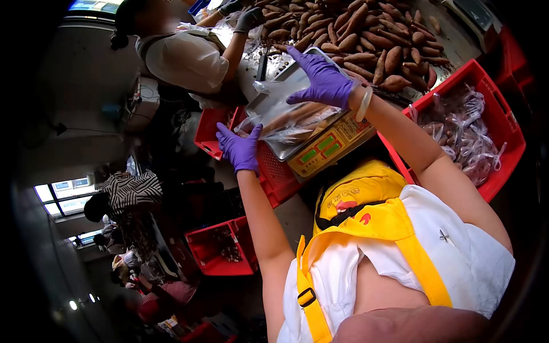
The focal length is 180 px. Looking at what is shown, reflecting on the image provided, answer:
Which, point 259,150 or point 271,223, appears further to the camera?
point 259,150

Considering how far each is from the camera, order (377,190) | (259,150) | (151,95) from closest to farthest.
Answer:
(377,190), (259,150), (151,95)

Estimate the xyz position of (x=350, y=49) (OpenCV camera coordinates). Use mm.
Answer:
(244, -449, 493)

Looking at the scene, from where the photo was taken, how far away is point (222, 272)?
4.962ft

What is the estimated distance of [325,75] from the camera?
0.268 meters

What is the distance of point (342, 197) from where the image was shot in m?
0.384

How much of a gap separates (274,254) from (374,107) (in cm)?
34.8

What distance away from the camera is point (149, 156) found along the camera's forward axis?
1.496 m

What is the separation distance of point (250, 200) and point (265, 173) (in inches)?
23.91

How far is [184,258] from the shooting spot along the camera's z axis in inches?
51.04

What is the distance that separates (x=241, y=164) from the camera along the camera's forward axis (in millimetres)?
390

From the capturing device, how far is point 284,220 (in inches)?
66.02

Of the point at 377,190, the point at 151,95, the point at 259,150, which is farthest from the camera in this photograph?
the point at 151,95

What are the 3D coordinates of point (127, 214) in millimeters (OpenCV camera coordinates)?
(-1159, 315, 886)

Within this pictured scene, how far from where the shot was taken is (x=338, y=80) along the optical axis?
0.261m

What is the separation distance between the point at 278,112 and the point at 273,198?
20.81 inches

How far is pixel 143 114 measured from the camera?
1.317 meters

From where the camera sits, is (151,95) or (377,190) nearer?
(377,190)

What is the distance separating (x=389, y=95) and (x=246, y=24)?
1.898ft

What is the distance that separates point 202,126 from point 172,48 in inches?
51.73

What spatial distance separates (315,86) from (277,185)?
2.322 ft

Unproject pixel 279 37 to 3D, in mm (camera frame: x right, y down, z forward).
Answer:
(-23, -604, 624)
